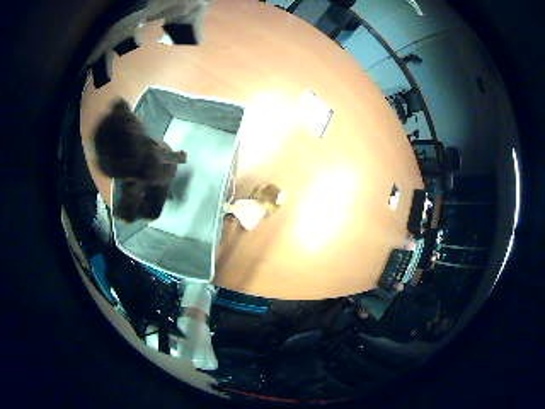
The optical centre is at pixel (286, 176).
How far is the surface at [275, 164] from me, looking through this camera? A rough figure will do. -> 39 centimeters
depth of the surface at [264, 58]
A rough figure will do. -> 39 centimeters
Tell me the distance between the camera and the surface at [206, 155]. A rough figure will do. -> 30 centimeters
